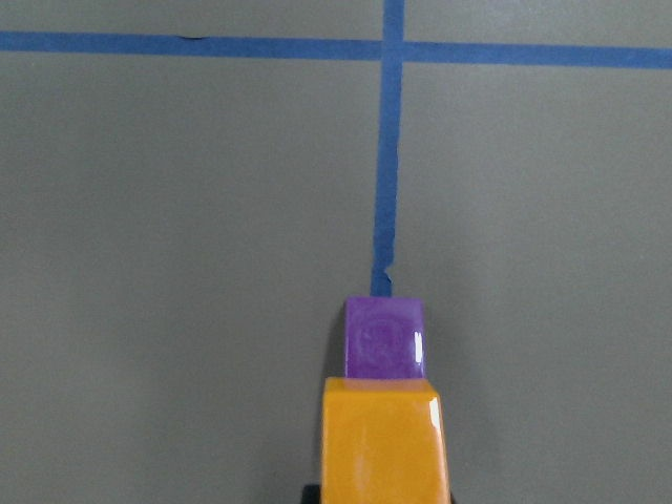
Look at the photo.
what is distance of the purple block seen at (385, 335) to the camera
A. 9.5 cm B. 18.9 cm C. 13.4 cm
B
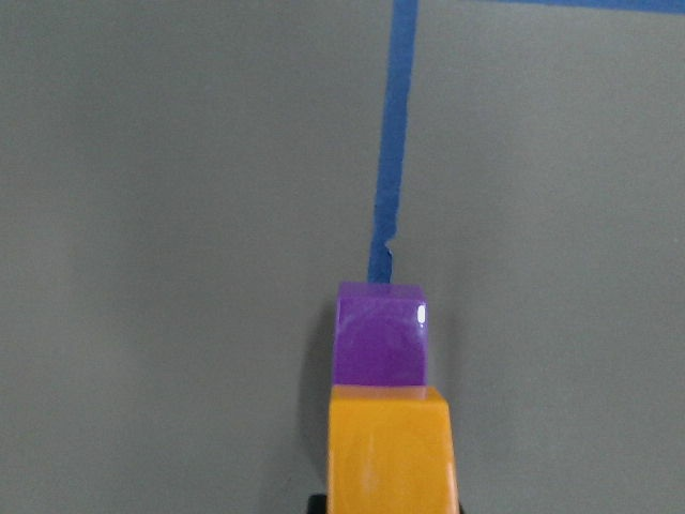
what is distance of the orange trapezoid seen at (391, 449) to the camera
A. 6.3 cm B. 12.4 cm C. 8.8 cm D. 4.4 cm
B
